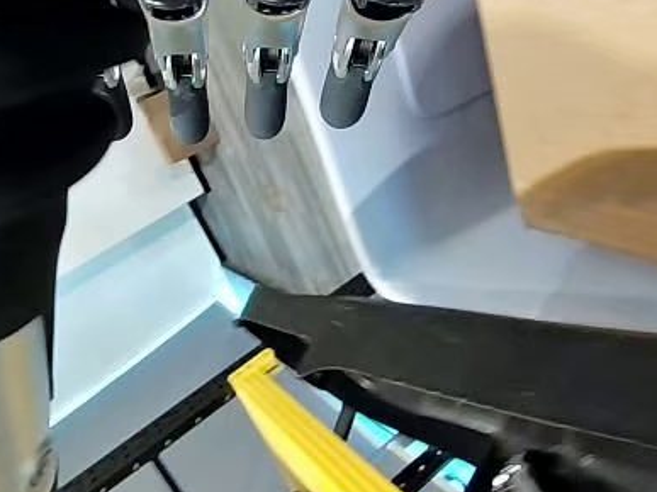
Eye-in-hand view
Tell me: the point at (595, 384) or the point at (364, 491), which is nearer the camera? Answer in JSON.
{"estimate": "point at (595, 384)"}
Of the point at (617, 163) and the point at (550, 348), which lies nearer to the camera? Answer in JSON.
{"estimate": "point at (550, 348)"}
what is distance between the point at (617, 163) and the point at (652, 70)
(Unit: cm) Answer in JSON.
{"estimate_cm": 6.5}
Tell me the distance from the camera to the point at (544, 441). (Unit: cm) Answer in JSON.
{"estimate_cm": 16.8}
